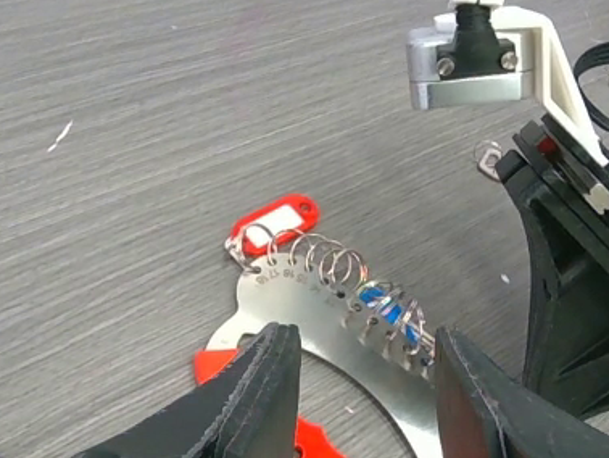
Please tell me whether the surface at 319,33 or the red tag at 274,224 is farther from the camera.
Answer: surface at 319,33
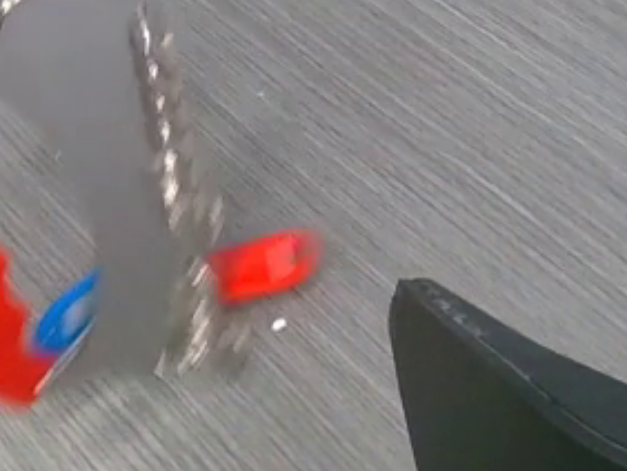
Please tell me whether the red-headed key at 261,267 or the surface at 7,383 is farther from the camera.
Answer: red-headed key at 261,267
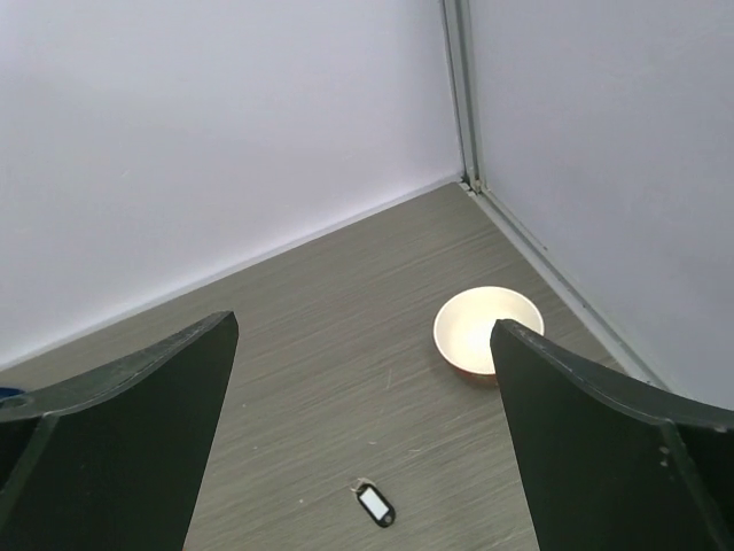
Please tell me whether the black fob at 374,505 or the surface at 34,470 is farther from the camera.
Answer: black fob at 374,505
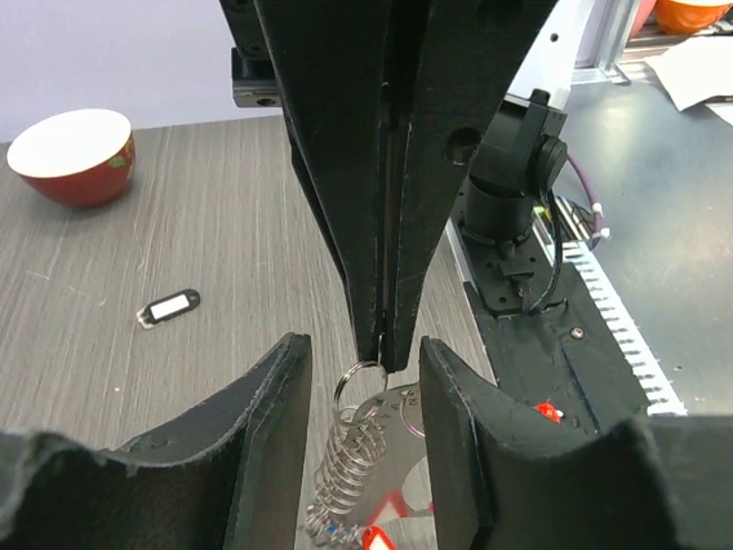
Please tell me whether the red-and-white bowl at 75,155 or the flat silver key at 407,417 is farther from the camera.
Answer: red-and-white bowl
